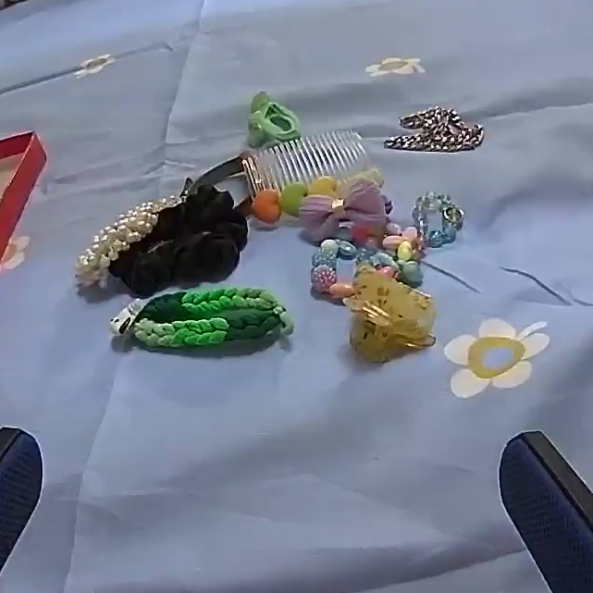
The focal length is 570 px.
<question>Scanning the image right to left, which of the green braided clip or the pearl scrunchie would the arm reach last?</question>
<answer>the pearl scrunchie</answer>
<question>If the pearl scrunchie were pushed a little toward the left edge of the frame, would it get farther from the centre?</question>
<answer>yes</answer>
